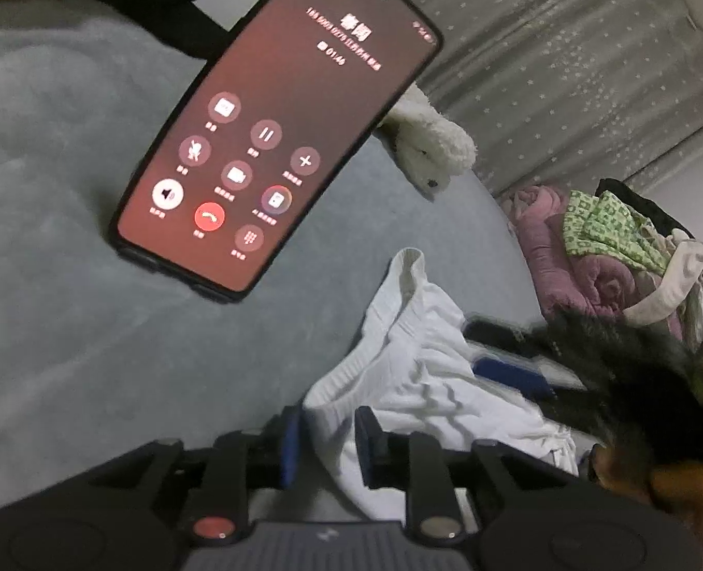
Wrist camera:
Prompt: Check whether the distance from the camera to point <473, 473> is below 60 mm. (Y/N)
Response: N

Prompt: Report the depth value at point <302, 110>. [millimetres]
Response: Depth: 144 mm.

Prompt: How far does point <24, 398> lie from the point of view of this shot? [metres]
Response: 0.08 m or so.

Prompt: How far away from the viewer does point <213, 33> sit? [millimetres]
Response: Its depth is about 292 mm.

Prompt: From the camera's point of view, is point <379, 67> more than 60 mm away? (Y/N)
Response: Y

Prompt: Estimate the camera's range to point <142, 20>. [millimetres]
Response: Roughly 235 mm.

